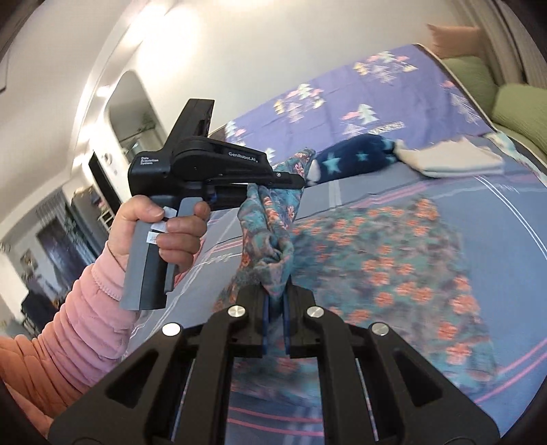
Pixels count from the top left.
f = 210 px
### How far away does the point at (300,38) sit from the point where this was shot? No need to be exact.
104 cm

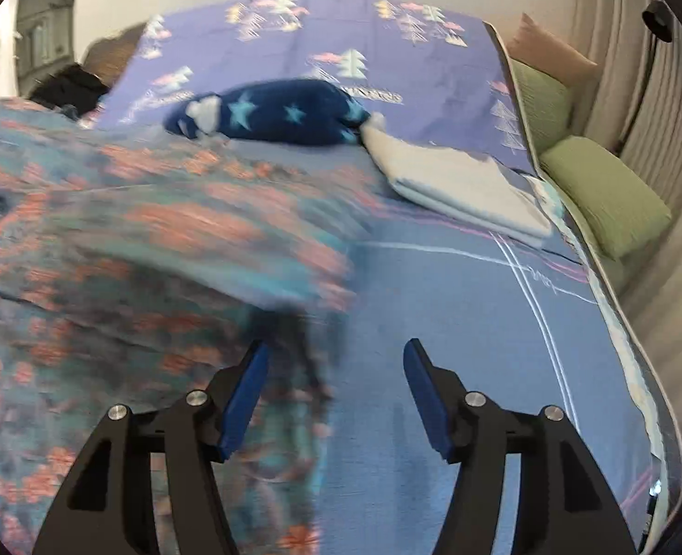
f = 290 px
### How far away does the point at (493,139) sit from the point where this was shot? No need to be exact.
70 cm

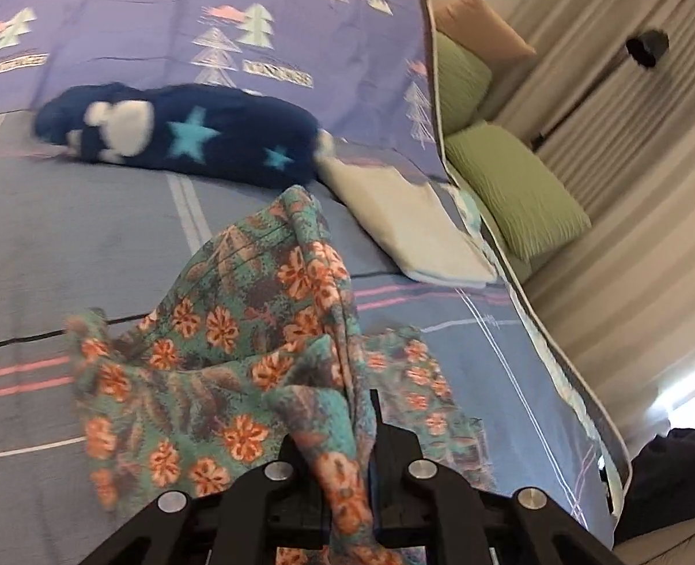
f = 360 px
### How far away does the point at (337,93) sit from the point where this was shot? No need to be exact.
78 cm

